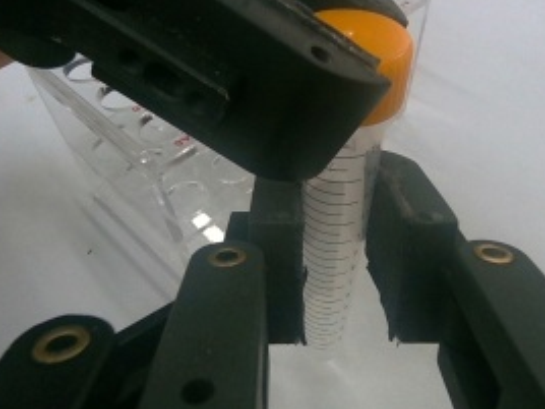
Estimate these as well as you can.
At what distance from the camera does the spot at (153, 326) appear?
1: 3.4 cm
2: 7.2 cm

2

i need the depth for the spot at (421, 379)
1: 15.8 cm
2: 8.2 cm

1

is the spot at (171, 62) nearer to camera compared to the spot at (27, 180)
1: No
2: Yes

2

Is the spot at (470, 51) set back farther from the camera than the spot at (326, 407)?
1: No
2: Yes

2

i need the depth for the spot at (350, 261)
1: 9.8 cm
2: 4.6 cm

1

